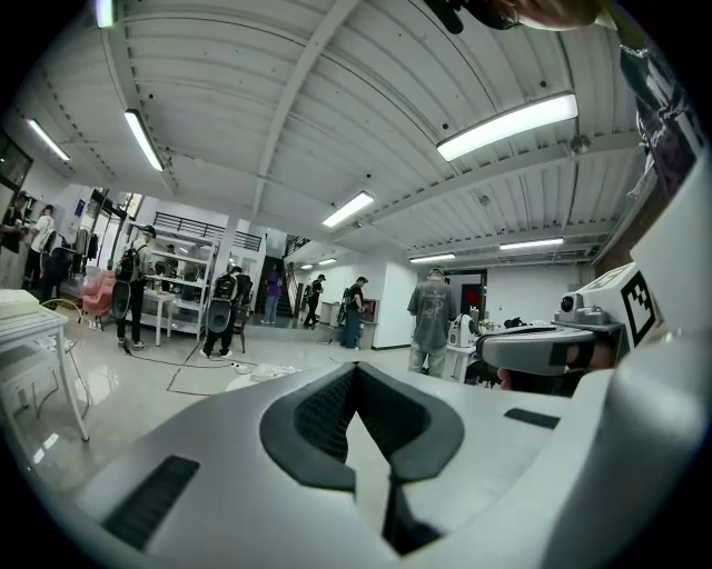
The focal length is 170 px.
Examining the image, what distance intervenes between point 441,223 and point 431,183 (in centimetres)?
120.9

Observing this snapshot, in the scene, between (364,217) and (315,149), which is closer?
(315,149)

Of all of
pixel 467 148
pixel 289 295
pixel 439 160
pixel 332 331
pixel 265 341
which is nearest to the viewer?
pixel 467 148

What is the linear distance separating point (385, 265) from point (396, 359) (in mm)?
2369

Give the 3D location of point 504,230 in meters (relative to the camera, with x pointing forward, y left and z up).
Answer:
(2.570, -3.044, 1.019)

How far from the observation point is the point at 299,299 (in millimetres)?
5566

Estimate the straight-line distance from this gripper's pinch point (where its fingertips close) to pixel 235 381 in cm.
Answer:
93.9

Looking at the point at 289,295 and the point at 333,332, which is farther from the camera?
the point at 289,295

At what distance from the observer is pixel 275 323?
4.092m

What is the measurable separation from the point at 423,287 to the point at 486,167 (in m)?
1.630

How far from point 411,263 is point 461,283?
6.615ft

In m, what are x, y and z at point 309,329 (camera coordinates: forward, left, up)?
(4.124, 1.071, -1.231)

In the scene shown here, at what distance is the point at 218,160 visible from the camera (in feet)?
5.906

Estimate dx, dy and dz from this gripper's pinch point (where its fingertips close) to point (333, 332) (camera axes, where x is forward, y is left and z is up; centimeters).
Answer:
(430.2, 51.0, -134.3)

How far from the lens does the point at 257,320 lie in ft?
13.043

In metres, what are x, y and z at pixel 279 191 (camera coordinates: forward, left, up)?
(2.678, 1.298, 1.630)

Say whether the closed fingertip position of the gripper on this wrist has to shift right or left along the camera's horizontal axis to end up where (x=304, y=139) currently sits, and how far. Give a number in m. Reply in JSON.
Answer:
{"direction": "left", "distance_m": 0.559}

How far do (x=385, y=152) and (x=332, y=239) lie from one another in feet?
9.550

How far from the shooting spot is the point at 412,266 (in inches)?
196.61

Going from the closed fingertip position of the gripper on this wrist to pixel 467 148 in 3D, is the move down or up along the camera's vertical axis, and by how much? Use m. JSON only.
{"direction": "up", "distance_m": 1.186}

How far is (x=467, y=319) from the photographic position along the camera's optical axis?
1823 millimetres

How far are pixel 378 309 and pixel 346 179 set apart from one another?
10.102ft

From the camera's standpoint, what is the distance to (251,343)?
9.710 feet

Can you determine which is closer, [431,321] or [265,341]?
[431,321]

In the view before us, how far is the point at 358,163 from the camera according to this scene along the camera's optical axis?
1899 millimetres

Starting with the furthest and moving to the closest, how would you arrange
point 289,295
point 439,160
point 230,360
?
point 289,295
point 230,360
point 439,160

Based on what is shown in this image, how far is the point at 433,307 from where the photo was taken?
5.220 ft
